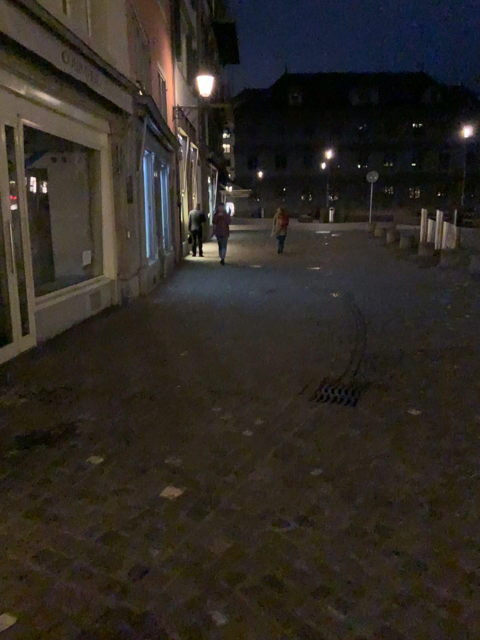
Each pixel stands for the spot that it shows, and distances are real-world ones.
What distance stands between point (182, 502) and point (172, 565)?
49 centimetres

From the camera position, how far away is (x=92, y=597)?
1.90 m

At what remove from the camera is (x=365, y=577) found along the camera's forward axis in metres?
2.02

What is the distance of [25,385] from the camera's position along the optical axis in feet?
14.3

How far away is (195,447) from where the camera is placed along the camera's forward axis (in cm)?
321

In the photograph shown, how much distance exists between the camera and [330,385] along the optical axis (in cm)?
451

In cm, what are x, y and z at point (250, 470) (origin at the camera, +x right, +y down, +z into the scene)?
(6, 87, 293)

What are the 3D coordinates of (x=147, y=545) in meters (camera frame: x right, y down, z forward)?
(-0.38, 0.97, 2.22)

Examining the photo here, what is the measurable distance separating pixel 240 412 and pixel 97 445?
42.0 inches

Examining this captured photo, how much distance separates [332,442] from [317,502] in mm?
783

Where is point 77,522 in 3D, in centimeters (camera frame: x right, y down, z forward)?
(-73, 94, 239)

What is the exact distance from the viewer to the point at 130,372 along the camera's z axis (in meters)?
4.75

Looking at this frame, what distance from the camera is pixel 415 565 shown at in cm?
210

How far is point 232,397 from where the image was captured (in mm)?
4156

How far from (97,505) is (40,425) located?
121 centimetres

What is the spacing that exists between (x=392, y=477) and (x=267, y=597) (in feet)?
3.98

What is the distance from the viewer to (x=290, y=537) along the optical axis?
228 centimetres
